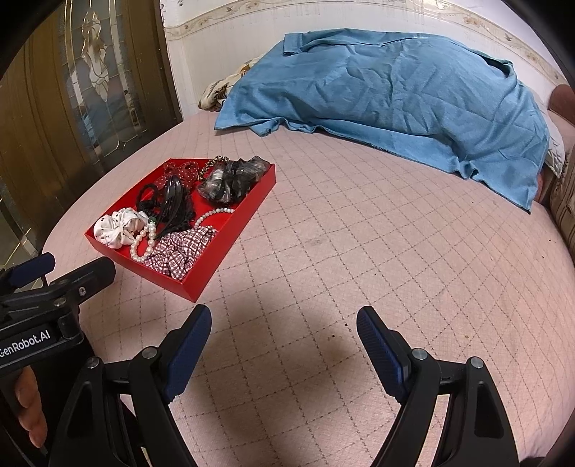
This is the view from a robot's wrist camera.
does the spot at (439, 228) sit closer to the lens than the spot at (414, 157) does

yes

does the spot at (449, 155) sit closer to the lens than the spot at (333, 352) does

no

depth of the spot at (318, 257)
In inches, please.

9.6 inches

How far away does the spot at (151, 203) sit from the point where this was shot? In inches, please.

11.4 inches

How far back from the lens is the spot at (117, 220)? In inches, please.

10.4 inches

